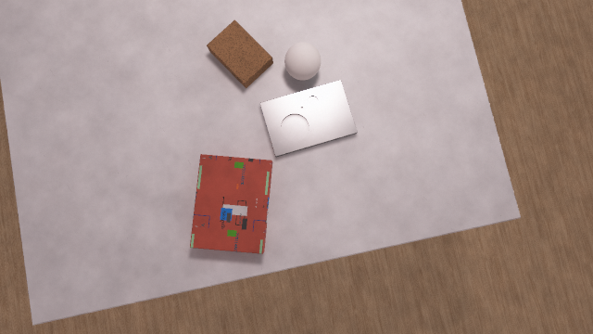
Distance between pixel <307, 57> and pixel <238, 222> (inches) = 10.4 inches
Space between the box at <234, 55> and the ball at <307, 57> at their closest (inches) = 0.8 inches
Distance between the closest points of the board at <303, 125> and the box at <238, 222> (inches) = 0.4 inches
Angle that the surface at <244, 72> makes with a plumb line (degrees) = 89°
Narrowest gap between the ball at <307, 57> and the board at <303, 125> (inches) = 0.6 inches
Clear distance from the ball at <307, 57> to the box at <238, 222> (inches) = 5.2 inches
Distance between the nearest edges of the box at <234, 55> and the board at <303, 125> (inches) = 1.4 inches
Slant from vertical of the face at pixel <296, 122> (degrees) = 90°
